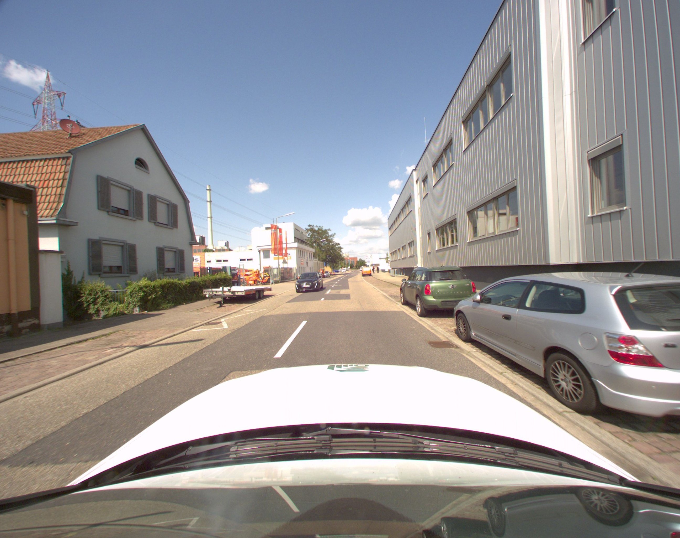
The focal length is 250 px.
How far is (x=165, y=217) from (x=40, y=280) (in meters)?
10.6

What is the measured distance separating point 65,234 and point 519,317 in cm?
1615

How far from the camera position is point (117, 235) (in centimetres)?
1316

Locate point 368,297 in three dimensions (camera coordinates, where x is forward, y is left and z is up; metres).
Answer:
(13.45, -1.26, -1.58)

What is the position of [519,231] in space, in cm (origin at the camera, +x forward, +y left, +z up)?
(927, -635, 130)

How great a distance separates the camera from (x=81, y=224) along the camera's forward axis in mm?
11487

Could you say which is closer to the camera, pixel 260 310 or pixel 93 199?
pixel 260 310

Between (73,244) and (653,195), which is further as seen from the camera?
(73,244)

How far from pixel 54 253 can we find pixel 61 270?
0.54 meters

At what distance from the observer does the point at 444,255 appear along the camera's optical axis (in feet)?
58.2

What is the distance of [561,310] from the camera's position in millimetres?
2936

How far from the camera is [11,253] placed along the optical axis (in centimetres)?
684

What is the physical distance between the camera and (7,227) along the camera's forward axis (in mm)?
6788

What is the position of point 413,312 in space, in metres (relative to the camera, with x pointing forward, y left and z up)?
(8.85, -2.40, -1.53)

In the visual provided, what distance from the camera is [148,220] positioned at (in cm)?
1528

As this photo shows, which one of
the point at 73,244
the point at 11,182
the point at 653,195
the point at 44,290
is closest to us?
the point at 653,195

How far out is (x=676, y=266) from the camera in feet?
17.8

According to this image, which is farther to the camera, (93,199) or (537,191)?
(93,199)

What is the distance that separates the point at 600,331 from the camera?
2.48 metres

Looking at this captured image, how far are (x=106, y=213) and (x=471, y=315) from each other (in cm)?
1667

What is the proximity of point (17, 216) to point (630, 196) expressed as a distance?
1589 cm

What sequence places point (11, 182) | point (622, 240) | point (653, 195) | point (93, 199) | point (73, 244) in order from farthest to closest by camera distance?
point (93, 199) > point (73, 244) > point (11, 182) > point (622, 240) > point (653, 195)

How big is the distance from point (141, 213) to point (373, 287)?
632 inches
